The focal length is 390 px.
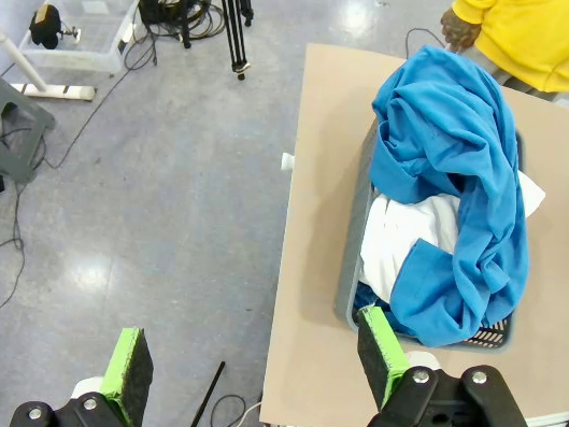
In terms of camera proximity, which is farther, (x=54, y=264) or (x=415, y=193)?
(x=54, y=264)

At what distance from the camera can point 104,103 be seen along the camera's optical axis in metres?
1.498

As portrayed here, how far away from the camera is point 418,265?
0.392m

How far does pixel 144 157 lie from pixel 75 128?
0.365m

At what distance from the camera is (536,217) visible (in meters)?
0.580

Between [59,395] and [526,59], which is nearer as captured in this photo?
[526,59]

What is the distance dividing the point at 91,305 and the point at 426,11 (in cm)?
206.2

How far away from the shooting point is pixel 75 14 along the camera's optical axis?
1556mm

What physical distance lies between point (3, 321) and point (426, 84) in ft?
5.493

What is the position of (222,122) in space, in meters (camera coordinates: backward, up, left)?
(-1.508, 0.365, 0.246)

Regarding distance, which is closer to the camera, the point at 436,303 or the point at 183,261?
the point at 436,303

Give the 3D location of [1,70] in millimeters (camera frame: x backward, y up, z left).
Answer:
(-1570, 761, 1485)

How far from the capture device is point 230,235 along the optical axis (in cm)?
141.1

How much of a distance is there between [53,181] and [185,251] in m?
0.652

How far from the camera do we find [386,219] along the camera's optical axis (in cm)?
41.6

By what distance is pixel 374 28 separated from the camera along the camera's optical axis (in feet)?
5.487

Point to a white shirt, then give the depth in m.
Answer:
(407,237), 0.407 m

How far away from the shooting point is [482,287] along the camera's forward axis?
0.355m
